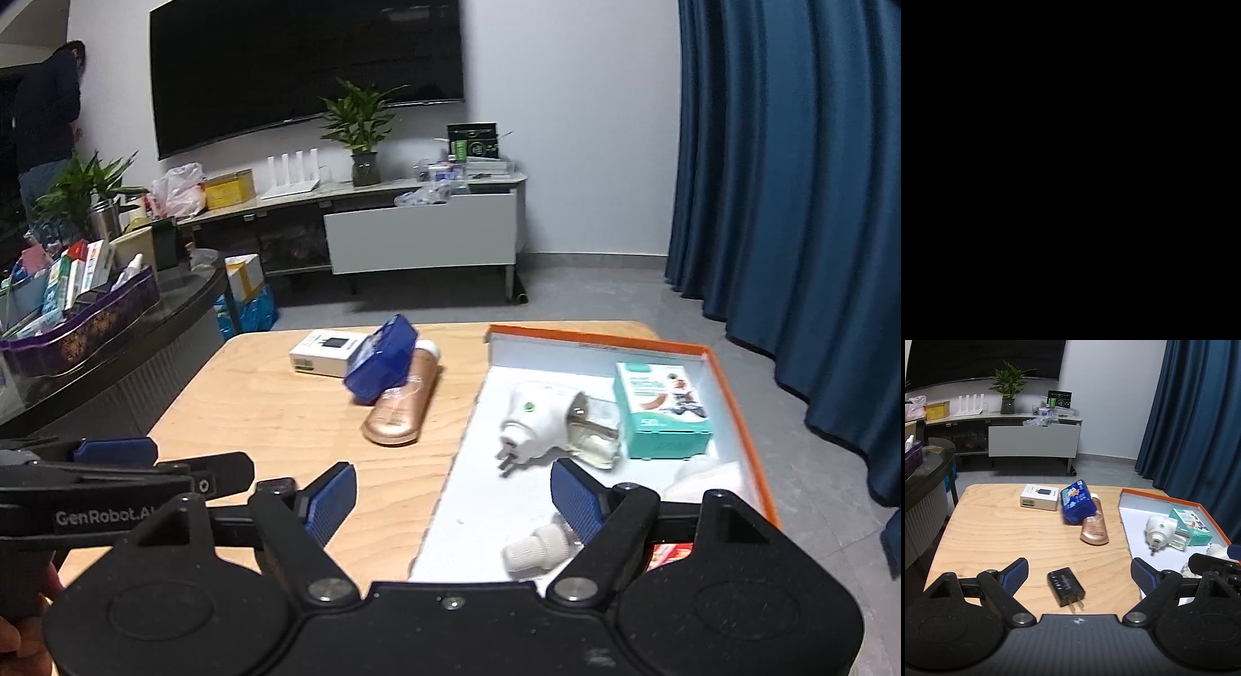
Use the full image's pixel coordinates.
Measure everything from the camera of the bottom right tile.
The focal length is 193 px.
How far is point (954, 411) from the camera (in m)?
1.152
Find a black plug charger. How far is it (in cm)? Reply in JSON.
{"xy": [1067, 586], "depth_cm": 22.7}
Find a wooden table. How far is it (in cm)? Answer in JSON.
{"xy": [998, 536], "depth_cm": 30.5}
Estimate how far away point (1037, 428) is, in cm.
109.9
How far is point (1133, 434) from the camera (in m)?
1.709
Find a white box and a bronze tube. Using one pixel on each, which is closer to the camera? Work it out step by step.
White box: at (1039, 496), depth ≈ 38.2 cm
Bronze tube: at (1095, 528), depth ≈ 34.2 cm
Compare the depths: 34.2 < 38.2
Closer to the camera: bronze tube
